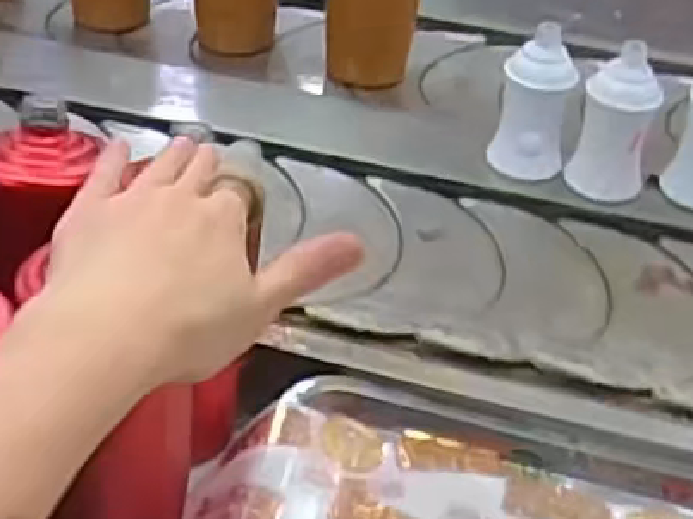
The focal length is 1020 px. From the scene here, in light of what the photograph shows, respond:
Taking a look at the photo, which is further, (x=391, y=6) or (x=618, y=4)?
(x=618, y=4)

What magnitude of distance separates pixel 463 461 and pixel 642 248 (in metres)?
0.26

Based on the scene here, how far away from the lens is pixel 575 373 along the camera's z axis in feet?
2.16

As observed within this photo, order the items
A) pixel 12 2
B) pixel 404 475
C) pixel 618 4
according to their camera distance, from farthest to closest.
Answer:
pixel 618 4, pixel 12 2, pixel 404 475

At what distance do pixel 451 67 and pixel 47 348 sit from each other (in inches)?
28.05

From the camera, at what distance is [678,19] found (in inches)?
47.57

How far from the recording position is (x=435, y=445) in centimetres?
61.3

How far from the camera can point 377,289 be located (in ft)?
2.41

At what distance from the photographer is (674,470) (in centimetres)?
61.4

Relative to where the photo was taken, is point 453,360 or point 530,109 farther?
point 530,109

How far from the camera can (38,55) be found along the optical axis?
0.91 meters

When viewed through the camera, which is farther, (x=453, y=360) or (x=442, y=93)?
(x=442, y=93)

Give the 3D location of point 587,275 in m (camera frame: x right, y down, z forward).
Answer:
(0.177, 0.012, 0.752)

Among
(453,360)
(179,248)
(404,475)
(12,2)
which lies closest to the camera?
(179,248)

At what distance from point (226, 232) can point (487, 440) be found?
26.0 cm

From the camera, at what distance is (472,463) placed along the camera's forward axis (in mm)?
609

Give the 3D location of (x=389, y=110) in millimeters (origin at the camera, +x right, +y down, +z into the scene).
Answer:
(40, -139, 950)

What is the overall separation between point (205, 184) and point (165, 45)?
0.62 m

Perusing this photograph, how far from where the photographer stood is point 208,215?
0.44m

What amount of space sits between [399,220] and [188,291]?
40.6cm

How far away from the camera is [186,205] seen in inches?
17.23

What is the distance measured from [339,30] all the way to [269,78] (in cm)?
9.2

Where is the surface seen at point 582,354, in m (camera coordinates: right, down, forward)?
(0.157, 0.063, 0.682)
